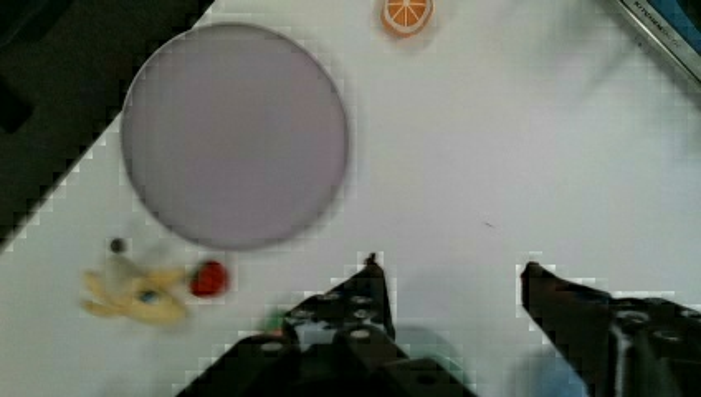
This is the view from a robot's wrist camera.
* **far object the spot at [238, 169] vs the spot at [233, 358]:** the spot at [238, 169]
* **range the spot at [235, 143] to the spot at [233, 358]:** 44.6cm
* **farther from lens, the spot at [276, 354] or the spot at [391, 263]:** the spot at [391, 263]
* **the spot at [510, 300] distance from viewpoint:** 56.6cm
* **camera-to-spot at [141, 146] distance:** 52.3cm
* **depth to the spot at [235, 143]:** 52.7cm
